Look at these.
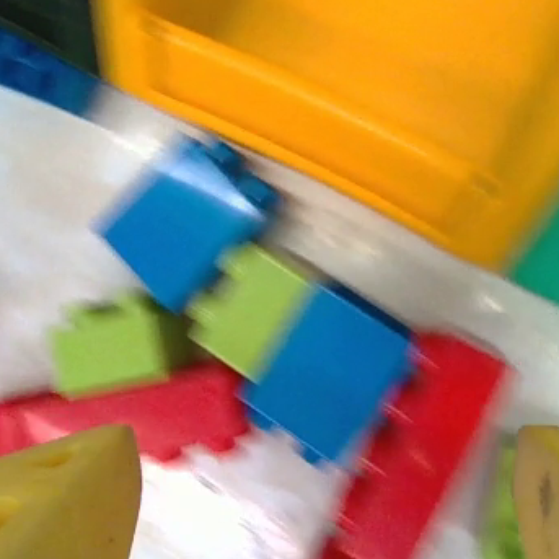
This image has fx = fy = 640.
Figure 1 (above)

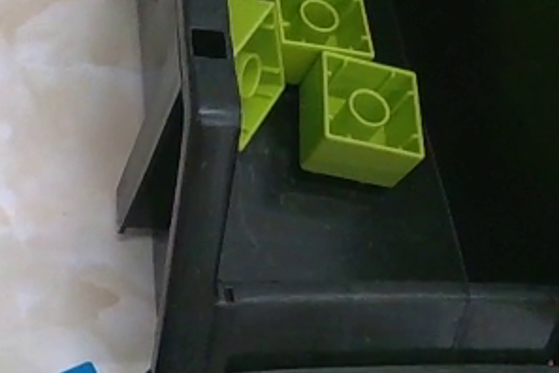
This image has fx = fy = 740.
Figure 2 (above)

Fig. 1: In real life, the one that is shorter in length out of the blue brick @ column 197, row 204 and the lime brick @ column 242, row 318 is the lime brick.
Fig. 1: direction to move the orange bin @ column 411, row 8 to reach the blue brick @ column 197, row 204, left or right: left
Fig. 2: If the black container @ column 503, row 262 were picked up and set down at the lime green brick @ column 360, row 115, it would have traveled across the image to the left.
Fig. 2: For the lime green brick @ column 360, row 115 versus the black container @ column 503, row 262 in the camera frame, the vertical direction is up.
